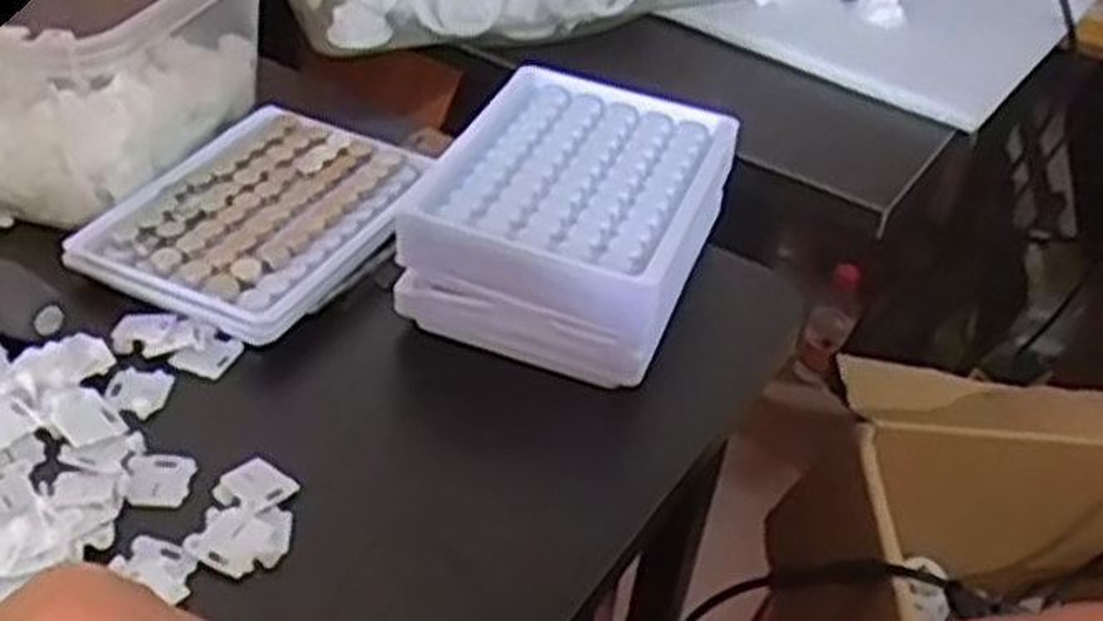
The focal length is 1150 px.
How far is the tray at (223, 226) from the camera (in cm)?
46.8
